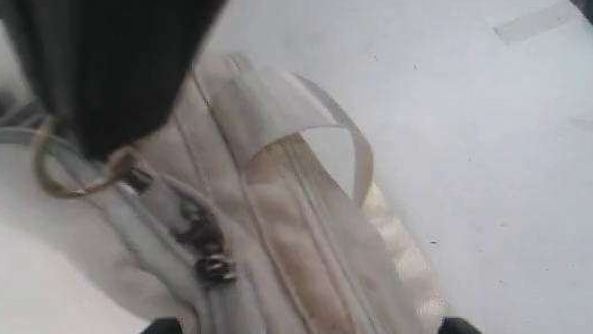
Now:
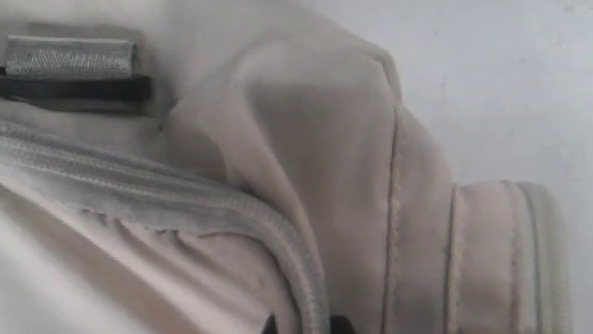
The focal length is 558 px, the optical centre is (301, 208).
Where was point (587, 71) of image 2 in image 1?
[330, 73]
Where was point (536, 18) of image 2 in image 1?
[288, 48]
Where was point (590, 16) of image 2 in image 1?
[323, 36]
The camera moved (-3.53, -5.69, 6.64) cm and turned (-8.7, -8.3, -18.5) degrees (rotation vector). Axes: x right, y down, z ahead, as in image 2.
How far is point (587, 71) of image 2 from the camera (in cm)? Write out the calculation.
In image 1: (330, 73)
Lens distortion: small
With the camera's turn undone = (330, 73) rotated by (8.7, 8.3, 18.5) degrees = (474, 7)
Parallax in x = 474 - 587 = -113 px
Pixels from centre = 474 - 301 = 173 px
Depth = (focal length · move right - pixels from centre · move ahead) / parallax = (558 · (-3.53) - 173 · 6.64) / (-113) = (-1969.74 - 1148.72) / (-113) = -3118.46 / (-113) = 27.6 cm
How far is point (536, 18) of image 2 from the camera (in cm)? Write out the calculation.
In image 1: (288, 48)
Lens distortion: small
With the camera's turn undone = (288, 48) rotated by (8.7, 8.3, 18.5) degrees = (439, -32)
Parallax in x = 439 - 536 = -97 px
Pixels from centre = 439 - 301 = 138 px
Depth = (focal length · move right - pixels from centre · move ahead) / parallax = (558 · (-3.53) - 138 · 6.64) / (-97) = (-1969.74 - 916.32) / (-97) = -2886.06 / (-97) = 29.8 cm
